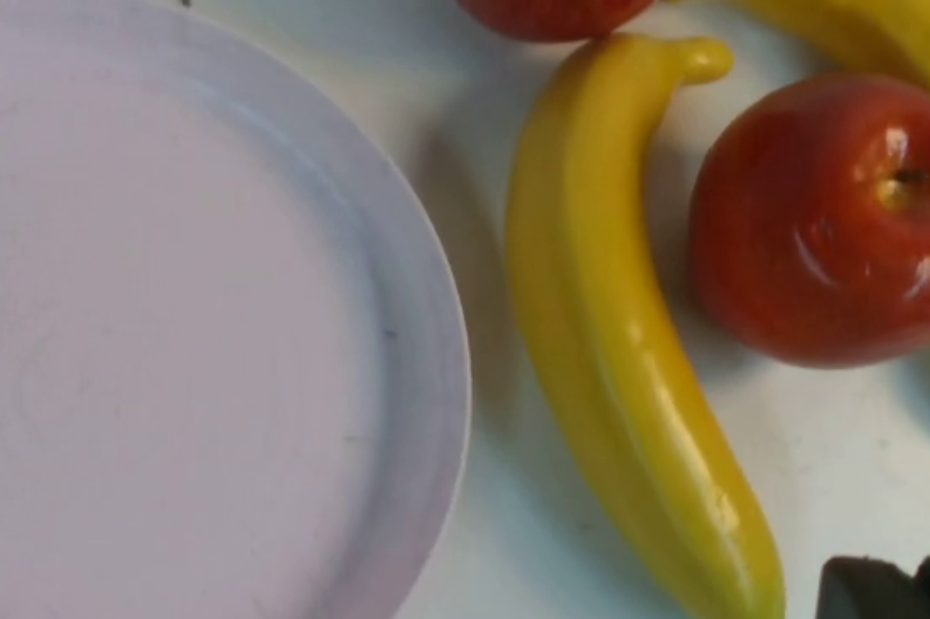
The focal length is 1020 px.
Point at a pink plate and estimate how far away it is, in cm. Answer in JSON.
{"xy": [225, 383], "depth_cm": 26.3}
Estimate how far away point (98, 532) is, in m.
0.25
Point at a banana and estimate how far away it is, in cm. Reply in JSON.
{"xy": [648, 446], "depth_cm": 25.2}
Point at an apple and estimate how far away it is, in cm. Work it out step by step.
Location: (841, 220)
Opposite edges: (842, 75), (842, 365)
Size in pixels = 365 − 75 = 290 px
True size ≈ 7.5 cm
Distance from the camera = focal length × true size ÷ size in pixels = 1020 × 7.5 ÷ 290 = 26.4 cm
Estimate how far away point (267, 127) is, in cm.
27.6
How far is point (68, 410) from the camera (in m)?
0.25
